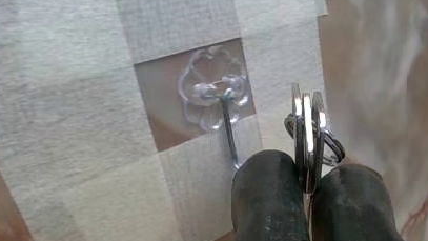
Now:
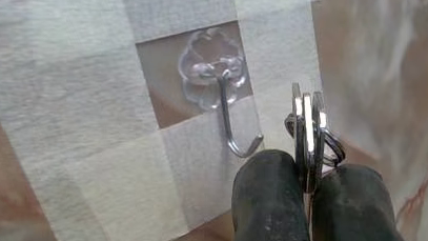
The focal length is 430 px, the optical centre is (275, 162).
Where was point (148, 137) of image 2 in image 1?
[146, 160]
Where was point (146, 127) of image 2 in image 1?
[144, 151]
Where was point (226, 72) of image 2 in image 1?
[228, 91]
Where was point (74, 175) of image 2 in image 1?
[67, 202]
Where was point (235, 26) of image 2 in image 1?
[238, 44]
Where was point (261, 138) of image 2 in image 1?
hidden
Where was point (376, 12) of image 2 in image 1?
[384, 25]
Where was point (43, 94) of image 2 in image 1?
[35, 119]
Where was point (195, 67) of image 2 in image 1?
[196, 87]
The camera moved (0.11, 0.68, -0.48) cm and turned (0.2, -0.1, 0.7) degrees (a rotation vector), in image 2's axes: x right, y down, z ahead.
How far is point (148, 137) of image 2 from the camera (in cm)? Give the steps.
Same point in image 1: (146, 160)
Lens distortion: small
Corrected for the turn = (146, 160) rotated by (-0.2, 0.1, -0.7) degrees = (147, 163)
Disparity in y = 163 - 137 = 26 px
Pixels from centre = 163 - 162 = 1 px
Depth = (focal length × move down - pixels from centre × move ahead) / disparity = (430 × 0.68 - 1 × (-0.48)) / 26 = (292.4 - (-0.48)) / 26 = 292.88 / 26 = 11.3 cm
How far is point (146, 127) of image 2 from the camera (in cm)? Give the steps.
Same point in image 1: (144, 151)
Lens distortion: small
Corrected for the turn = (144, 151) rotated by (-0.2, 0.1, -0.7) degrees = (145, 154)
Disparity in y = 154 - 127 = 27 px
Pixels from centre = 154 - 162 = -8 px
Depth = (focal length × move down - pixels from centre × move ahead) / disparity = (430 × 0.68 - (-8) × (-0.48)) / 27 = (292.4 - 3.84) / 27 = 288.56 / 27 = 10.7 cm
